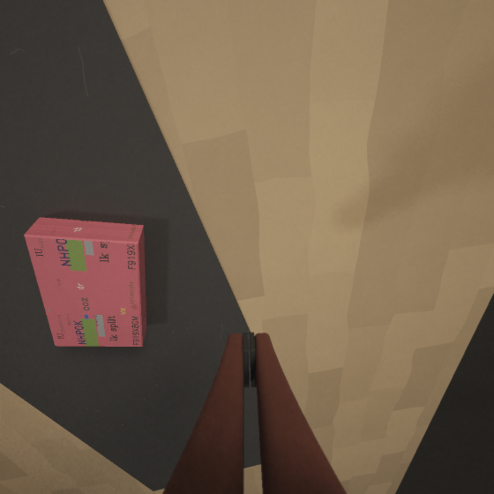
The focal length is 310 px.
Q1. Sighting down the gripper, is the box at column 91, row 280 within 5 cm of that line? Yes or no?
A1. no

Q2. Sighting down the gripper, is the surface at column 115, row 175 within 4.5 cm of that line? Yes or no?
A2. no

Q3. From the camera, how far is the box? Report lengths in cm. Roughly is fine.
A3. Maybe 20 cm.

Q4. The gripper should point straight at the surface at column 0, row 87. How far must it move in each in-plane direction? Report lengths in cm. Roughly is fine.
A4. 12 cm to the left and 12 cm up.

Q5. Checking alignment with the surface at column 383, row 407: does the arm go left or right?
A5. Easy: right.

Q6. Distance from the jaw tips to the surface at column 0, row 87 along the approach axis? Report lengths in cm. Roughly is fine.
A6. That'd be 3 cm.

